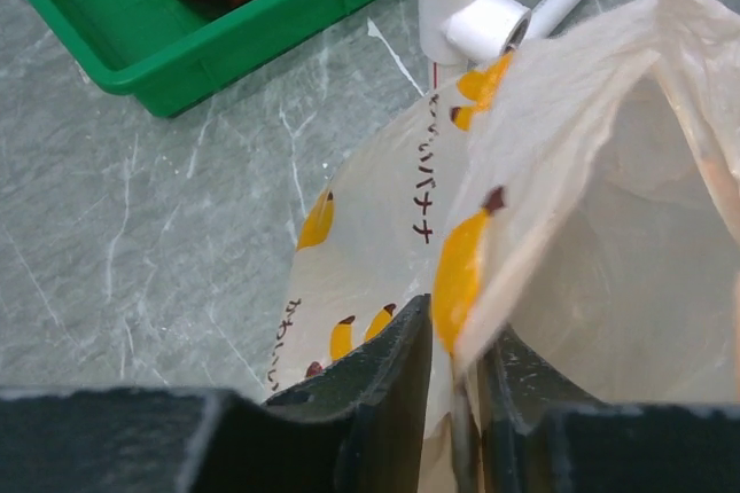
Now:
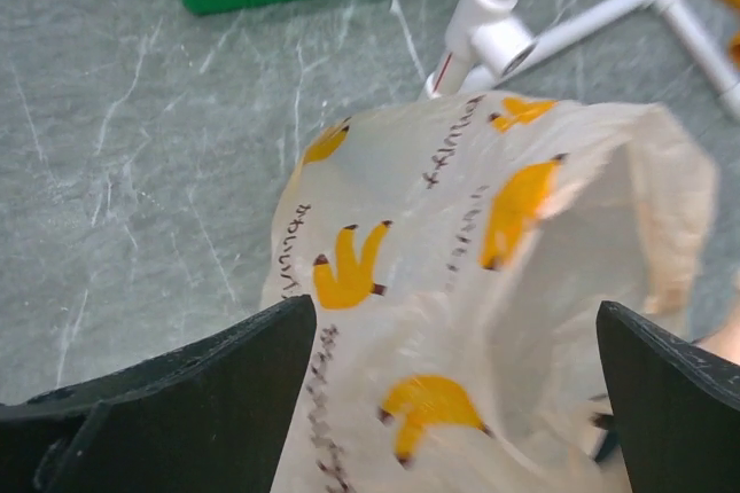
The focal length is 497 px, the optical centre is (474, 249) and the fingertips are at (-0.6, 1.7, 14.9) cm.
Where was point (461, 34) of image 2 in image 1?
[435, 35]
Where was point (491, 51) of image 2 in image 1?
[474, 41]
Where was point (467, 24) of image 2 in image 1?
[437, 20]
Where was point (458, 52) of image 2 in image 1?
[439, 56]
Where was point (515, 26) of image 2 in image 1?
[496, 0]
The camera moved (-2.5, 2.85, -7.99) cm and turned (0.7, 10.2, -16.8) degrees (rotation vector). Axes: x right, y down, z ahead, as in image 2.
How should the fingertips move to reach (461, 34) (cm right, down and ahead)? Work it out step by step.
Same point in image 1: (435, 35)
Lens distortion: small
Corrected for the turn = (435, 35) rotated by (-0.7, -10.2, 16.8) degrees = (410, 23)
Parallax in x = 410 - 461 = -51 px
Pixels from centre = 410 - 474 = -64 px
Depth = (focal length * move right - pixels from centre * move ahead) / parallax = (497 * (-2.5) - (-64) * (-7.99)) / (-51) = (-1242.5 - 511.36) / (-51) = -1753.86 / (-51) = 34.4 cm
Right of the camera = (x - centre x) * depth / focal length = (461 - 474) * 34.4 / 497 = -0.9 cm
Down from the camera = (y - centre y) * depth / focal length = (34 - 249) * 34.4 / 497 = -14.9 cm
From the fingertips = (right, down, depth) - fingertips = (-0.9, -14.9, 34.4) - (-0.6, 1.7, 14.9) = (-0.3, -16.6, 19.5) cm
Would the fingertips close on that exact spot? no
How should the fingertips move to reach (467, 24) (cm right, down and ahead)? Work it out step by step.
Same point in image 1: (437, 20)
Lens distortion: small
Corrected for the turn = (437, 20) rotated by (-0.7, -10.2, 16.8) degrees = (416, 10)
Parallax in x = 416 - 467 = -51 px
Pixels from centre = 416 - 474 = -58 px
Depth = (focal length * move right - pixels from centre * move ahead) / parallax = (497 * (-2.5) - (-58) * (-7.99)) / (-51) = (-1242.5 - 463.42) / (-51) = -1705.92 / (-51) = 33.4 cm
Right of the camera = (x - centre x) * depth / focal length = (467 - 474) * 33.4 / 497 = -0.5 cm
Down from the camera = (y - centre y) * depth / focal length = (24 - 249) * 33.4 / 497 = -15.1 cm
From the fingertips = (right, down, depth) - fingertips = (-0.5, -15.1, 33.4) - (-0.6, 1.7, 14.9) = (0.1, -16.8, 18.5) cm
Would the fingertips close on that exact spot? no
